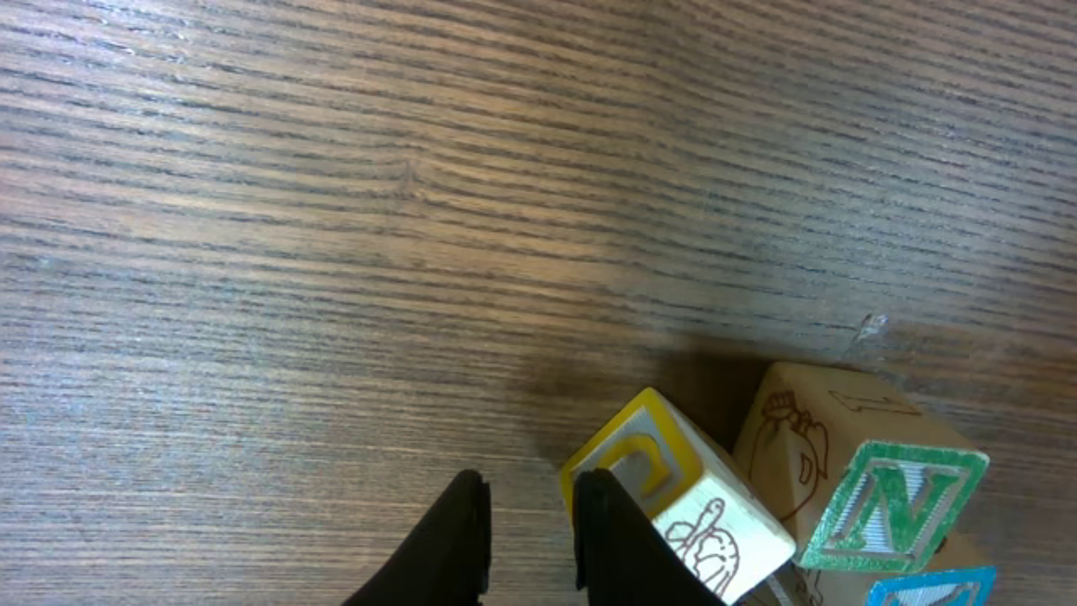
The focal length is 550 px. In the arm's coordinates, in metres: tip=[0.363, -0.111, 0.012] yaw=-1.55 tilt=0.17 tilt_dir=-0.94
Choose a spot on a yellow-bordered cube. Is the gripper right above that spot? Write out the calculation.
Yellow-bordered cube: pixel (648, 480)
Where the gripper would land: (520, 421)
Error right in the picture ≈ 0.022 m
Error up in the picture ≈ -0.001 m
Picture right, in the arm's axes = (cos(yaw), sin(yaw)) = (cos(-1.55), sin(-1.55)) = (0.021, -1.000)
Picture up, in the arm's axes = (-sin(yaw), cos(yaw)) = (1.000, 0.021)
Move = error right × picture right + error up × picture up = 0.022 × (0.021, -1.000) + (-0.001) × (1.000, 0.021) = (-0.001, -0.022) m
New position = tip + move = (0.363, -0.111) + (-0.001, -0.022) = (0.362, -0.133) m
Distance to move = √((-0.001)² + (-0.022)²) = 0.022 m
Lined up (within 0.02 m)? 0.022 ≥ 0.02, so no
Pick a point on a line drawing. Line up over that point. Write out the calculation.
Line drawing: pixel (808, 428)
Where the gripper would land: (520, 421)
Error right in the picture ≈ 0.055 m
Error up in the picture ≈ 0.005 m
Picture right, in the arm's axes = (cos(yaw), sin(yaw)) = (cos(-1.55), sin(-1.55)) = (0.021, -1.000)
Picture up, in the arm's axes = (-sin(yaw), cos(yaw)) = (1.000, 0.021)
Move = error right × picture right + error up × picture up = 0.055 × (0.021, -1.000) + 0.005 × (1.000, 0.021) = (0.006, -0.055) m
New position = tip + move = (0.363, -0.111) + (0.006, -0.055) = (0.369, -0.166) m
Distance to move = √(0.006² + (-0.055)²) = 0.055 m
Already lined up (within 0.02 m)? 0.055 ≥ 0.02, so no
